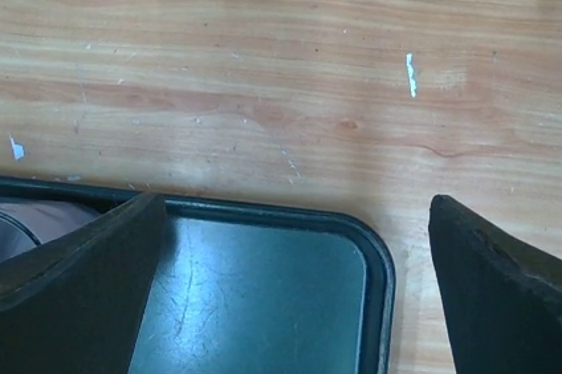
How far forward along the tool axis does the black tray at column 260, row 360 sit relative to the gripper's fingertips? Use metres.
About 0.020 m along the axis.
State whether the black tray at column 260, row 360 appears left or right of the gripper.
The black tray at column 260, row 360? left.
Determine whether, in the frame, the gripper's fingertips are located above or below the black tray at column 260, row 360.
The gripper's fingertips appear above the black tray at column 260, row 360 in the frame.
